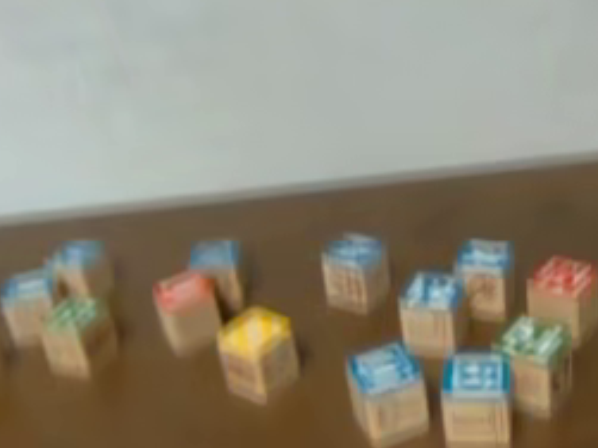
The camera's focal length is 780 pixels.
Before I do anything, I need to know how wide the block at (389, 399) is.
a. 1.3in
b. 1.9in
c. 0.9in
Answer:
a. 1.3in
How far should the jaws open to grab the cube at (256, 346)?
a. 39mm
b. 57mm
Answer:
a. 39mm
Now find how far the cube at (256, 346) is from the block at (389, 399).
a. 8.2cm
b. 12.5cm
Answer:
a. 8.2cm
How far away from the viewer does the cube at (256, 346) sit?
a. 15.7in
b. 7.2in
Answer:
a. 15.7in
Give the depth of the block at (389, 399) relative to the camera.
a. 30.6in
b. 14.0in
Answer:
b. 14.0in
